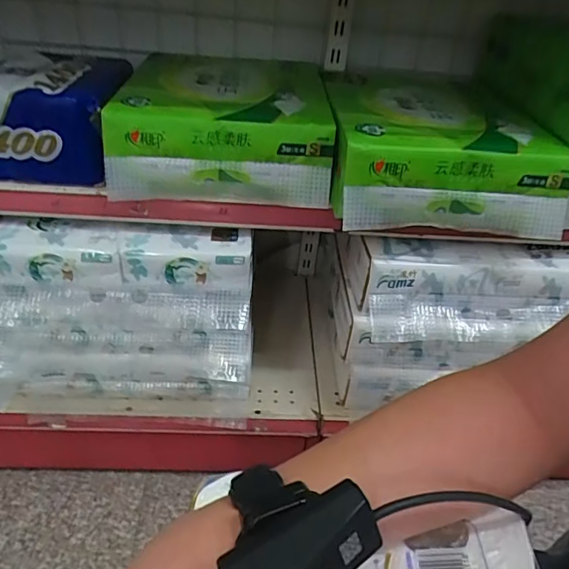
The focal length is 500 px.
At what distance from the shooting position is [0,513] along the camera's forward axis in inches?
31.80

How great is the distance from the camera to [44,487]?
845 mm

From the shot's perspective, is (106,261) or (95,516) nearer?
(106,261)

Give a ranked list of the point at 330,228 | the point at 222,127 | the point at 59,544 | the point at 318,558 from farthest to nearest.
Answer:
the point at 59,544 → the point at 330,228 → the point at 222,127 → the point at 318,558

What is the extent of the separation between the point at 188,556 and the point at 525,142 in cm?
57.4

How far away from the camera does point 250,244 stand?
24.88 inches

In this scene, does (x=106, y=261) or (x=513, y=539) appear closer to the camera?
(x=513, y=539)

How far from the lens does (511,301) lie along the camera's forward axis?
673 mm

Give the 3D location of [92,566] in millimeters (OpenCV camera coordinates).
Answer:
(-291, 426, 748)

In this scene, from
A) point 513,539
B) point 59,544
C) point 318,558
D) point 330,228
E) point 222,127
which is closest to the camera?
point 318,558

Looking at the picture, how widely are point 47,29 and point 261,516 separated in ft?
2.783

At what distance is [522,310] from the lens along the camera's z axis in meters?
0.677

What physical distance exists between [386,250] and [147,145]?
0.321 meters

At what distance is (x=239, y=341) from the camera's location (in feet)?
2.260

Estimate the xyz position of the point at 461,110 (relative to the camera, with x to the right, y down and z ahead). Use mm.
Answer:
(327, -322, 915)

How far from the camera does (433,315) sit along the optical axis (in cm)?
64.2

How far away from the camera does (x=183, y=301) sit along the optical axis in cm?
62.3

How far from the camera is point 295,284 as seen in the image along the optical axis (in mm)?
1070

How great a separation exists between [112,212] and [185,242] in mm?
96

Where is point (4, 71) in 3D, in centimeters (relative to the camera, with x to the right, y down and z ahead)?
(-35.0, -26.6, 61.9)

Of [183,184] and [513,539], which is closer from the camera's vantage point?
[513,539]

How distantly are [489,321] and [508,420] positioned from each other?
422 millimetres

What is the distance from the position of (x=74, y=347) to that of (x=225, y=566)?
545 mm
